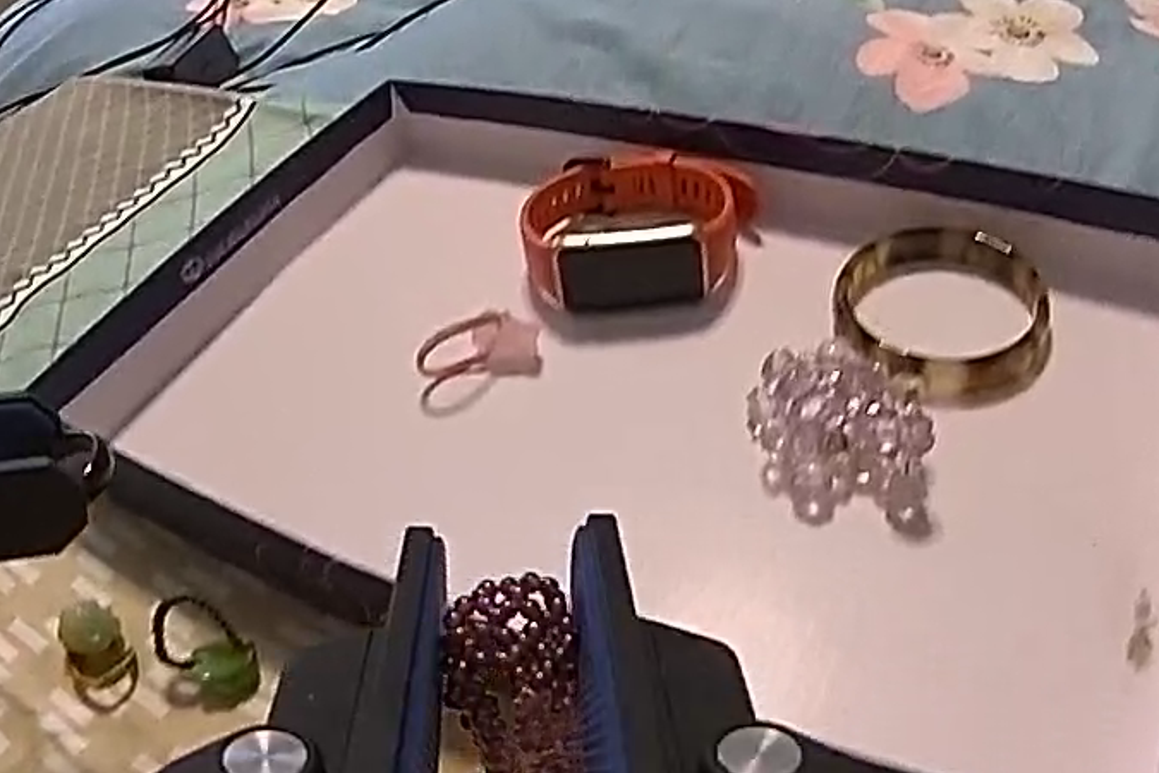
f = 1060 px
Looking at this image, is the orange watch located at <603, 261> placed to the right or the left of the shallow white tray located at <976, 657>?

left

Does the orange watch located at <603, 261> have a width larger than 3 cm?

Yep

With respect to the orange watch located at <603, 261>, where is the shallow white tray located at <976, 657> in depth from the camera: farther or closer?

closer

In the image, should the orange watch located at <603, 261> move up or down to reach the shallow white tray located at <976, 657>?

down

